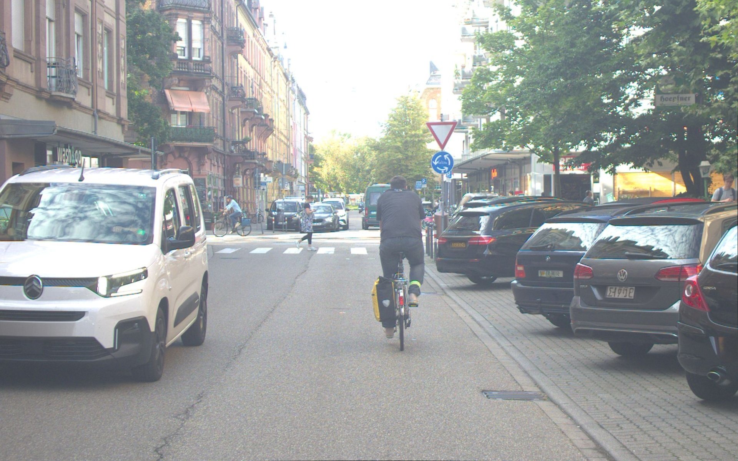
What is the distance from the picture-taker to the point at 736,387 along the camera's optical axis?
9.89 metres

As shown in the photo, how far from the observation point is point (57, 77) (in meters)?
33.9

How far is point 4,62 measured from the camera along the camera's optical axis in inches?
1097

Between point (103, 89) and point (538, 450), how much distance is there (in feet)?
111

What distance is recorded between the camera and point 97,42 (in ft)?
132

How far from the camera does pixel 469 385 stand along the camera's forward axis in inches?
448

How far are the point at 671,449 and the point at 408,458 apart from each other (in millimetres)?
1681

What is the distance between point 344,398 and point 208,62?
195 ft

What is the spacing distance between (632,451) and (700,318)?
5.02 feet

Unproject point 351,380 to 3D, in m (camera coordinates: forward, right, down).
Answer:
(11.45, -0.13, 1.33)

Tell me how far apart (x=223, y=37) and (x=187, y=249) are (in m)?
58.2

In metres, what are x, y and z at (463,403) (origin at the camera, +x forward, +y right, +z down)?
(10.33, 0.76, 1.38)

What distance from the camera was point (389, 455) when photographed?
8126 mm

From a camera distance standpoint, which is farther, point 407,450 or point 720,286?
point 720,286

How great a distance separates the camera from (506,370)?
12.2 meters

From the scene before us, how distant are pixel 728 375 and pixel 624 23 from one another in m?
24.7

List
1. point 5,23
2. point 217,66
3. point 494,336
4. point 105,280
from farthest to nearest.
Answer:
point 217,66 > point 5,23 > point 494,336 > point 105,280

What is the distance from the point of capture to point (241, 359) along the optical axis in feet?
42.2

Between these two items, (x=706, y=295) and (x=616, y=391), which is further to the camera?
(x=616, y=391)

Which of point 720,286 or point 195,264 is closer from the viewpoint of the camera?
point 720,286

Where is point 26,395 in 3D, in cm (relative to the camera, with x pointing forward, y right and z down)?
(1020, -264, 131)

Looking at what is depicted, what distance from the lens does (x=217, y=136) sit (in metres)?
68.6

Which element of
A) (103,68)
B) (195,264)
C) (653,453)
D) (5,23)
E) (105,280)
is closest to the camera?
(653,453)
